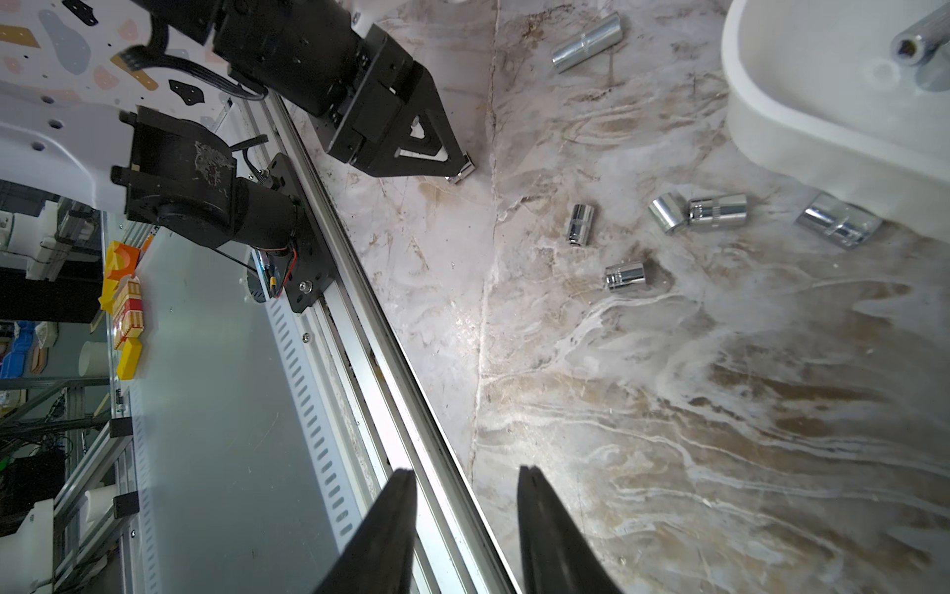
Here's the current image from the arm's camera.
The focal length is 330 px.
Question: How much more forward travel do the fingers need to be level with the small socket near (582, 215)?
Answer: Measured along the approach axis, the fingertips are short of the small socket near (582, 215) by 159 millimeters.

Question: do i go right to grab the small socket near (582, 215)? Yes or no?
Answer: Yes

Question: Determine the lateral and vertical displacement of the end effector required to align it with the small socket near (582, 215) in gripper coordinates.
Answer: The in-plane displacement from the gripper axis to the small socket near (582, 215) amounts to 74 millimeters right and 33 millimeters up.

